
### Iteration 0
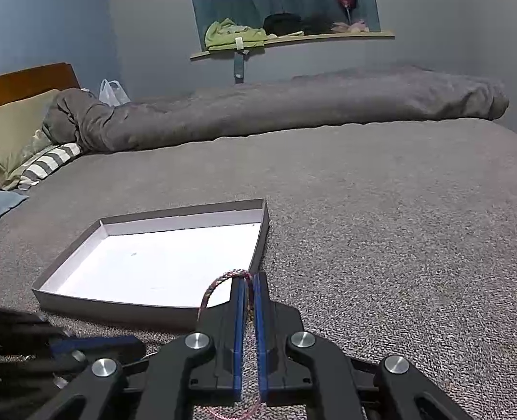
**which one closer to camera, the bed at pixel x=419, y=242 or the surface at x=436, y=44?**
bed at pixel x=419, y=242

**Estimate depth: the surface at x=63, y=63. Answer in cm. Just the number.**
144.0


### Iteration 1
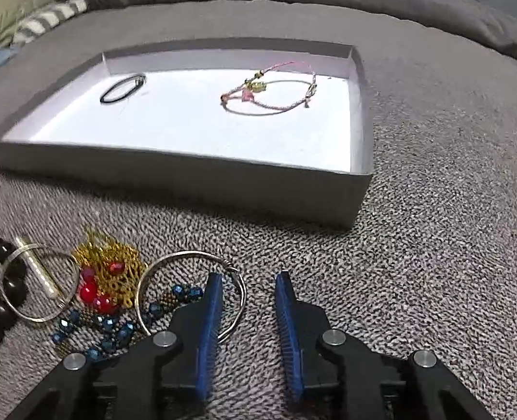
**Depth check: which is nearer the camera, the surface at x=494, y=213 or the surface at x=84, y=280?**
surface at x=84, y=280

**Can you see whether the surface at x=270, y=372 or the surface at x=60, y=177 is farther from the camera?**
surface at x=60, y=177


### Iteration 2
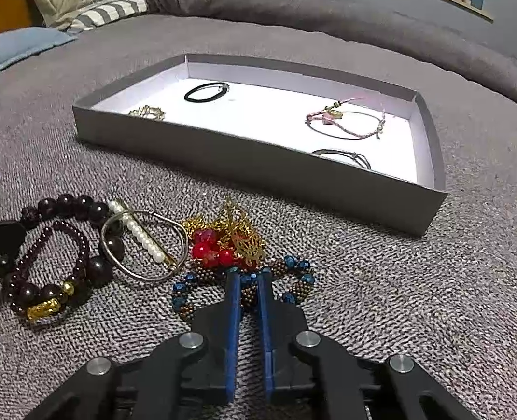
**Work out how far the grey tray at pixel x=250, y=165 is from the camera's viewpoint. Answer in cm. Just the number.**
17.5


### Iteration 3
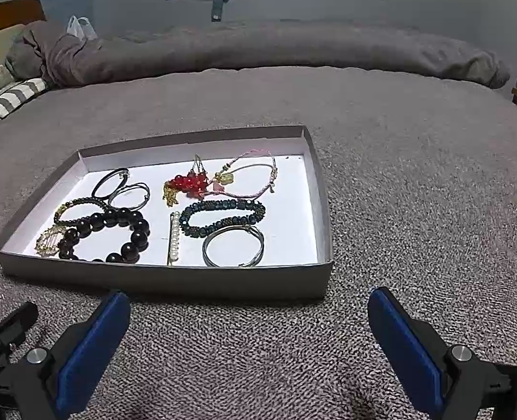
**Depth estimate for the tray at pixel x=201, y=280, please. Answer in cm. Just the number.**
16.9

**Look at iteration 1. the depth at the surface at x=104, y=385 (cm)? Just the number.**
5.8

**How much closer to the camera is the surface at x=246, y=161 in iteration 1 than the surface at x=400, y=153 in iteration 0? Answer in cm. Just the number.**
43.0

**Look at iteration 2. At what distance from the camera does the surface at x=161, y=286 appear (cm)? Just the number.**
12.9

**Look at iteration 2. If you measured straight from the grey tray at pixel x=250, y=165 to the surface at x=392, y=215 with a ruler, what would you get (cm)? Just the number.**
8.8

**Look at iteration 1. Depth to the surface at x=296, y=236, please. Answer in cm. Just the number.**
13.5

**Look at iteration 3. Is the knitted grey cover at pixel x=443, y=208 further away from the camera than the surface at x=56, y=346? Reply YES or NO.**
YES.

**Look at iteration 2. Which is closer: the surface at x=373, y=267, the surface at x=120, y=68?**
surface at x=373, y=267

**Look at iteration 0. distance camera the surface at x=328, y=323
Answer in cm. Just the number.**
23.0

